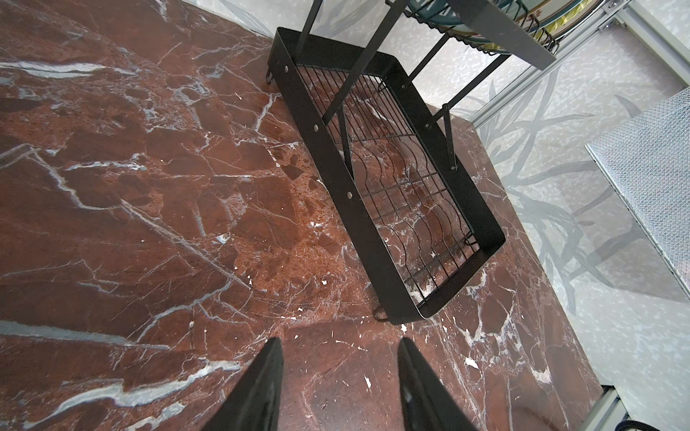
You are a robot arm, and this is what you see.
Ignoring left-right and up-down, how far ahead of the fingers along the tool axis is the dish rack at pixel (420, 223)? 32.0 centimetres forward.
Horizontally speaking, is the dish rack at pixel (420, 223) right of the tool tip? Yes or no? Yes.
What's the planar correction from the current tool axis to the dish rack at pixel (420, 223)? 13.9 centimetres right, then 12.3 centimetres down.
